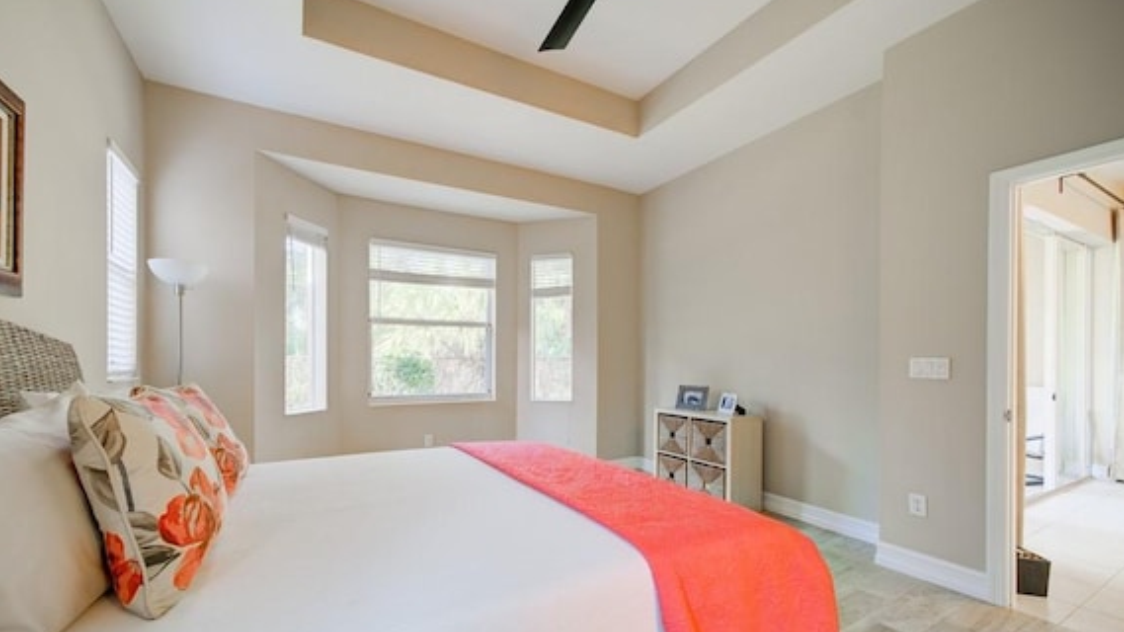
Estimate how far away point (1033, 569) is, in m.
2.161
